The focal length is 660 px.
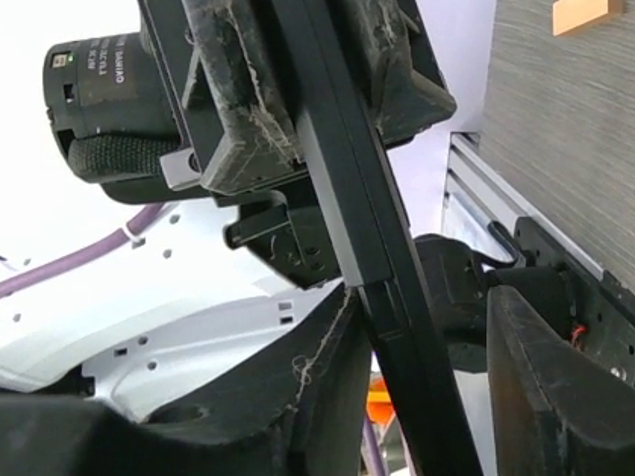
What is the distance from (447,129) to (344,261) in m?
0.66

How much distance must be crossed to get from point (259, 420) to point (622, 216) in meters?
0.40

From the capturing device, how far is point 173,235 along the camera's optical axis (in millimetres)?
340

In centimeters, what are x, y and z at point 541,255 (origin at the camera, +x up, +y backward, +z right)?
(-1.4, -50.7, 18.1)

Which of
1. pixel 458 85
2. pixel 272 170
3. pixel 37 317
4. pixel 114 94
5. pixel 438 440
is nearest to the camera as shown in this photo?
pixel 438 440

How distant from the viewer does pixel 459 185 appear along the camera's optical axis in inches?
28.15

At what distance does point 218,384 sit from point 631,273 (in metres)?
0.38

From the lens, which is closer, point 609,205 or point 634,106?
point 634,106

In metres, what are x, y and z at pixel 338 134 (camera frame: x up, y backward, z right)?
(0.016, -0.101, 0.004)

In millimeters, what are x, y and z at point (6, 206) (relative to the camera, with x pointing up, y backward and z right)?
(32, -719, -302)

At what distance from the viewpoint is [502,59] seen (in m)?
0.59

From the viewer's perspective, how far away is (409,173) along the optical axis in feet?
2.49

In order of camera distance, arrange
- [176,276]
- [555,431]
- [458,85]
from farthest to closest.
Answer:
[458,85] > [176,276] > [555,431]

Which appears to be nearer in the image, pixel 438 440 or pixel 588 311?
pixel 438 440

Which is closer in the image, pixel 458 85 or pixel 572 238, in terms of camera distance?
pixel 572 238

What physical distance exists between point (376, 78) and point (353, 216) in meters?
0.02

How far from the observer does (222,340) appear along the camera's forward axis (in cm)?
43.1

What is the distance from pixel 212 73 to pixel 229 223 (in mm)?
235

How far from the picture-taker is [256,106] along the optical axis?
0.10m

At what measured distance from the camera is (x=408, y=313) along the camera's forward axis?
0.328ft

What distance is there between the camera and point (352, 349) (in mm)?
111

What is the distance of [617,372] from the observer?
401mm

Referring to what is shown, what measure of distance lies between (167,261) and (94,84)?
0.10 metres
